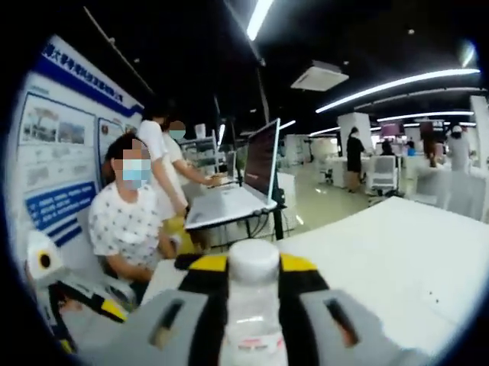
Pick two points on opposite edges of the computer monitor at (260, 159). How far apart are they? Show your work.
Physical size ≈ 22.4 cm
Edge pixels: (257, 191), (265, 126)
Size in the image = √((265 − 257)² + (191 − 126)²) = 65 px
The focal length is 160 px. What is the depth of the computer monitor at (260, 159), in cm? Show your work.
Depth = focal length × physical size / size in the image = 160 × 22.4 / 65 = 55.1 cm
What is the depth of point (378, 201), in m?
2.173
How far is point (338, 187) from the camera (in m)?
3.790
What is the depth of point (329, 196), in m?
3.277
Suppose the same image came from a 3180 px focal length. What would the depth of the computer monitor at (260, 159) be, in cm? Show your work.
Depth = focal length × physical size / size in the image = 3180 × 22.4 / 65 = 1095.9 cm
